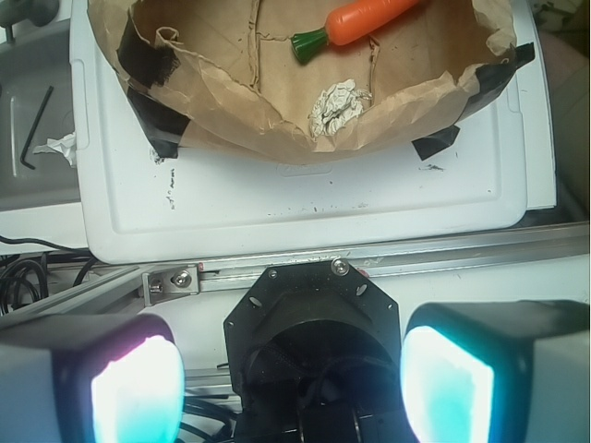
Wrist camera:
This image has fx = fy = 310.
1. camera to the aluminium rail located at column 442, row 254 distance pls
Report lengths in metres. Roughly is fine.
0.29m
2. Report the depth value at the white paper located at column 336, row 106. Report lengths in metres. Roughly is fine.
0.27m
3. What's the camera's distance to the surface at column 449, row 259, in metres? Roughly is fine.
0.29m
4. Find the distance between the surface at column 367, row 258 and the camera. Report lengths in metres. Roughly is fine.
0.29m
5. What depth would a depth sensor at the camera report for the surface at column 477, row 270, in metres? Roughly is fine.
0.29m
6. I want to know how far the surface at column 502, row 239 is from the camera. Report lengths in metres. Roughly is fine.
0.29m
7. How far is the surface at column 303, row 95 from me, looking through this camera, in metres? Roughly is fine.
0.28m
